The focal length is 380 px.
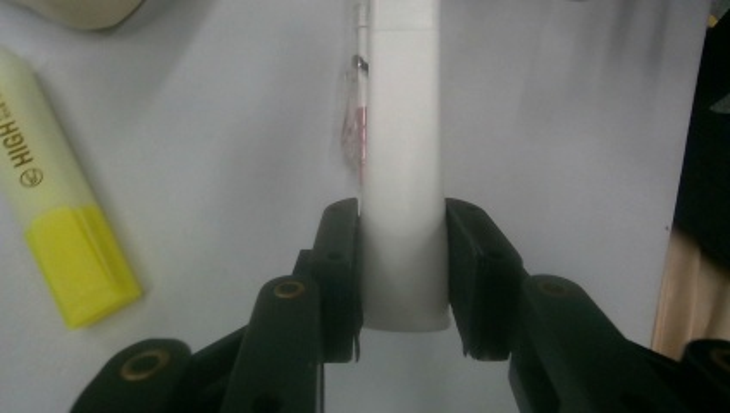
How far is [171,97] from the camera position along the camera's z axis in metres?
0.169

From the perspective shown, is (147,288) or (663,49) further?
(663,49)

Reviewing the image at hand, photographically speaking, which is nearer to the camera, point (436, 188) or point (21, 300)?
point (436, 188)

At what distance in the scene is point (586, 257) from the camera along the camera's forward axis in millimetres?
179

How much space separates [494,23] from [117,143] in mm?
200

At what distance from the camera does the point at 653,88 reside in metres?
0.213

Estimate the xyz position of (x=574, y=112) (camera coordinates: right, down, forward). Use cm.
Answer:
(11.2, -5.1, 20.0)

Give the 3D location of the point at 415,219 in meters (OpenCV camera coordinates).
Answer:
(0.011, 0.003, 0.082)

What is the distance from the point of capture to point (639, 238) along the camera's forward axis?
0.609 feet

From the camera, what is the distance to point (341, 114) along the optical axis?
0.587ft

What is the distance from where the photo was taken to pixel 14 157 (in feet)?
0.460

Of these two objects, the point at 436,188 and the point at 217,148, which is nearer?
the point at 436,188

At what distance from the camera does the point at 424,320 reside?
3.21 inches

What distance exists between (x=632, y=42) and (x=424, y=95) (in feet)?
0.683

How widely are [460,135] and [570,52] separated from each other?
90mm

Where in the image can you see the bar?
(400, 104)

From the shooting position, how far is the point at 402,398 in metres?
0.150

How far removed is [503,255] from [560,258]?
0.129 meters
